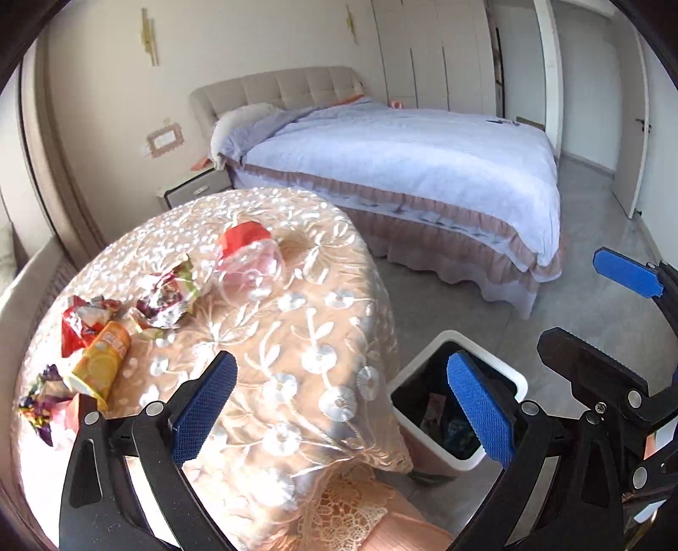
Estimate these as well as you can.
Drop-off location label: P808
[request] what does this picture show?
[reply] A robot gripper in a bedroom, facing a cloth-covered table littered with wrappers and packaging, with a bin next to it and a bed behind.
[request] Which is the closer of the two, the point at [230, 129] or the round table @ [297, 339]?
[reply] the round table @ [297, 339]
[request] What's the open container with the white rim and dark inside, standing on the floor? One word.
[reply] Bin
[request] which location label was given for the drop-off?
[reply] P808
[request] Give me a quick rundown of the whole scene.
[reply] It's a bedroom with a made bed in pale bedding against the far wall and wardrobes beyond it. In front is a round table with a floral lace cloth, with crumpled wrappers, a yellow can-like container and a clear plastic item with a red part on it. A bin sits on the grey floor beside the table, and black gripper parts with blue pads show at the bottom and right.
